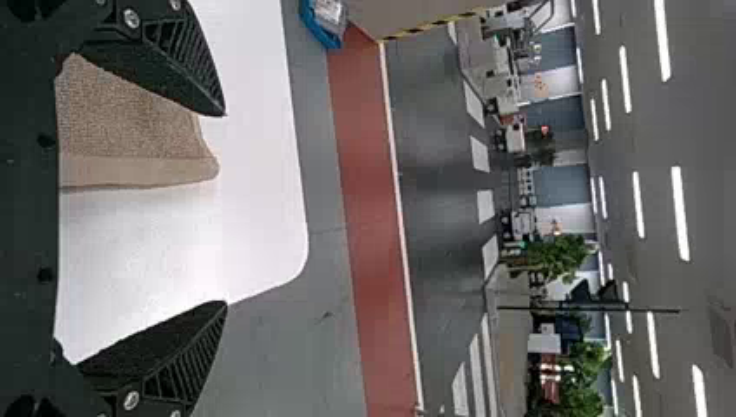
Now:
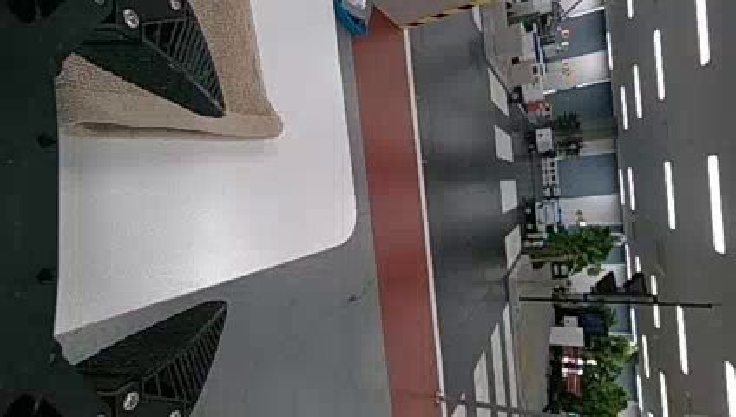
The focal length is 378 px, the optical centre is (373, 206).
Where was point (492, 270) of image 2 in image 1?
[469, 280]
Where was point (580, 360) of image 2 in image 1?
[557, 367]
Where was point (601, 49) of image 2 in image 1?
[571, 63]
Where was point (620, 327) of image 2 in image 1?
[595, 333]
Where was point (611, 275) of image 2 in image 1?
[585, 282]
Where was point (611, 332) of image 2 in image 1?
[587, 338]
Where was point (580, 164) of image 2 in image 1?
[554, 174]
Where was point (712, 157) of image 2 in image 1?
[675, 167]
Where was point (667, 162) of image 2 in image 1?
[635, 172]
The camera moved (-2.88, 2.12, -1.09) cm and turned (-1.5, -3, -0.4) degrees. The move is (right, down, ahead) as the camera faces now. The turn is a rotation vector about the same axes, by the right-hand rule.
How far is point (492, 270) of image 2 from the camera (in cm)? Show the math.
Match in image 1: (469, 280)
Lens distortion: small
With the camera's turn undone = (469, 280) rotated by (1.5, 3, 0.4) degrees = (489, 272)
Parallax in x = 489 - 492 = -3 px, too small to triangulate
Estimated depth ≈ 515.6 cm
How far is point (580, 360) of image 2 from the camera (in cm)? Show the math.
Match in image 1: (557, 367)
Lens distortion: small
With the camera's turn undone = (557, 367) rotated by (1.5, 3, 0.4) degrees = (579, 361)
Parallax in x = 579 - 580 = -1 px, too small to triangulate
Estimated depth ≈ 1077.9 cm
